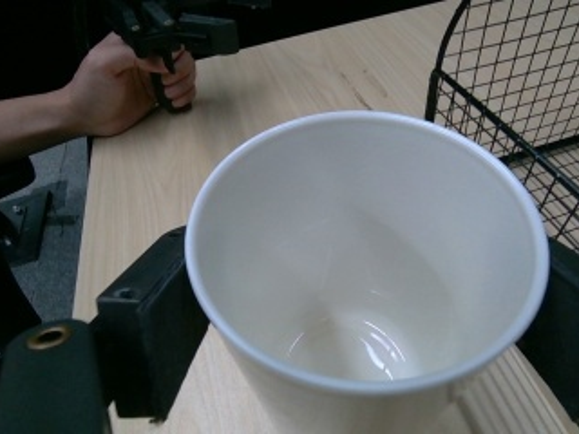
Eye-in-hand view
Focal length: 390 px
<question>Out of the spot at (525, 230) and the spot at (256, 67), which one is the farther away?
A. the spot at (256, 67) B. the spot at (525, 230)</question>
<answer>A</answer>
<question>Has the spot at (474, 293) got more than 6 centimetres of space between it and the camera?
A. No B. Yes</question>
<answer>B</answer>
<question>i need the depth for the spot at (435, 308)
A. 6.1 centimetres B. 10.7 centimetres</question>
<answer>B</answer>
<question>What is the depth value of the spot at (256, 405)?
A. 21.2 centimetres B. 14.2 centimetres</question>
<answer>A</answer>
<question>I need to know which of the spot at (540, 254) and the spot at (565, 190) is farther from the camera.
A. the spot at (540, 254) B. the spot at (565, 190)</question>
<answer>B</answer>
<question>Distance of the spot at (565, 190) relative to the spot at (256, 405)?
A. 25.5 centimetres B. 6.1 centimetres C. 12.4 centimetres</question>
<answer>A</answer>
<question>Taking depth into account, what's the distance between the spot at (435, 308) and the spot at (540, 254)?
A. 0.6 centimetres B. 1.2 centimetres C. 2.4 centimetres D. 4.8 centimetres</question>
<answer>D</answer>
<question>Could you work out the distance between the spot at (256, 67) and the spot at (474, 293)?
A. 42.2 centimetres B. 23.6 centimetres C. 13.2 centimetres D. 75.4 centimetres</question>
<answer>A</answer>
